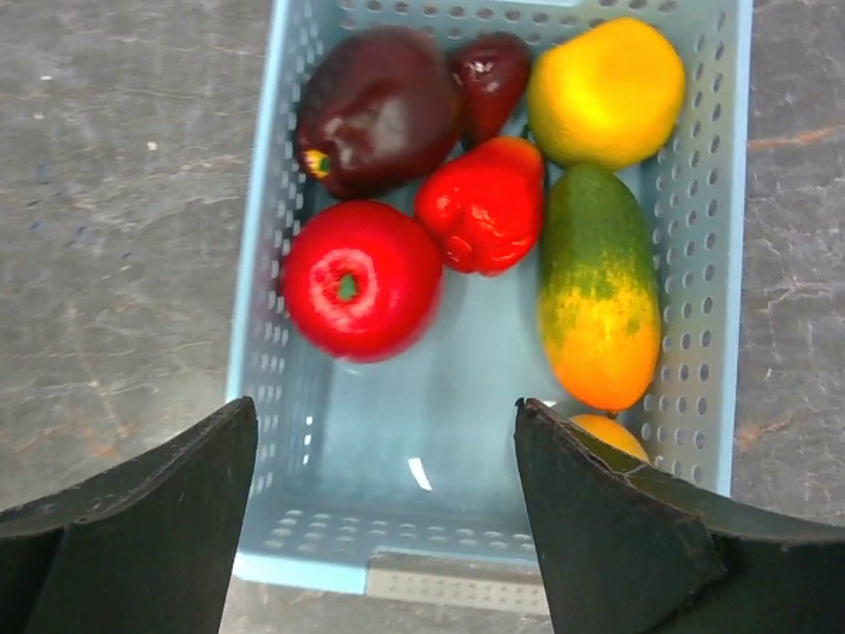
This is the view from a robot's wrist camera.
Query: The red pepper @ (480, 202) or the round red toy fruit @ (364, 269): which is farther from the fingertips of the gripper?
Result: The red pepper
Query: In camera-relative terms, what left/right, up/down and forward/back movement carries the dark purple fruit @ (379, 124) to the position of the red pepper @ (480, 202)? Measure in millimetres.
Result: 47 mm right, 33 mm down and 9 mm forward
